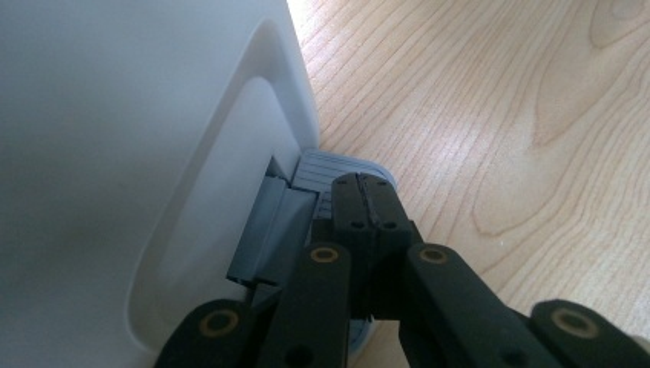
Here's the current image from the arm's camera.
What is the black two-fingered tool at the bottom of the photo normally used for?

Gripping objects

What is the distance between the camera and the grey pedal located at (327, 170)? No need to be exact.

11 centimeters.

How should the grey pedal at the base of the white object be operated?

Press it down gently

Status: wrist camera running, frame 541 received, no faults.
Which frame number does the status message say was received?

Frame 541

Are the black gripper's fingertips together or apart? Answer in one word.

Together

